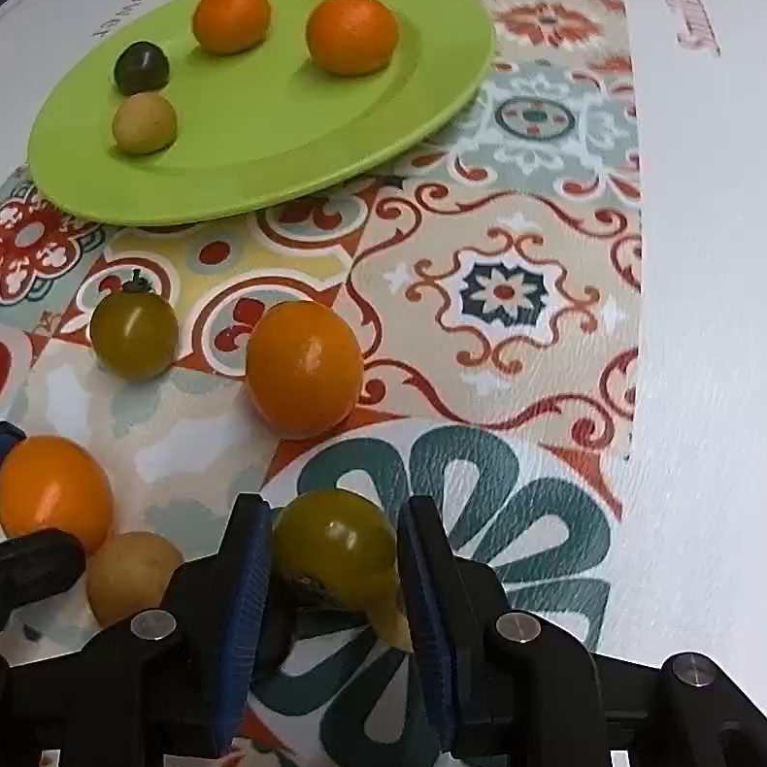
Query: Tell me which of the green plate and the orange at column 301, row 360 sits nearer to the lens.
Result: orange
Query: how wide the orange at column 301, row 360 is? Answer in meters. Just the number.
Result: 0.030
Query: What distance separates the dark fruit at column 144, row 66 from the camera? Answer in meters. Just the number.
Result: 0.258
